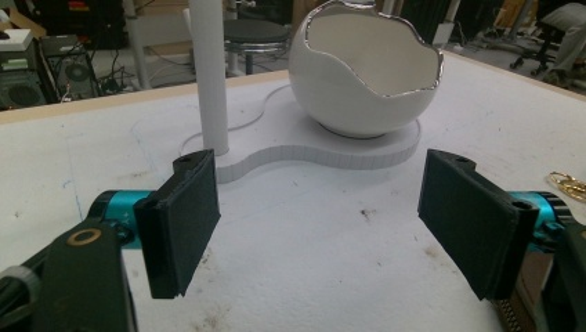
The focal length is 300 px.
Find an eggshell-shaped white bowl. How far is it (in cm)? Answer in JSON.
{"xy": [365, 67], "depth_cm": 32.4}
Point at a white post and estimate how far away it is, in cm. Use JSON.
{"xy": [206, 17], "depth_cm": 18.4}
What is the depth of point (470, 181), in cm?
8.3
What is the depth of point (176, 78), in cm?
199.0
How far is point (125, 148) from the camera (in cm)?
26.3
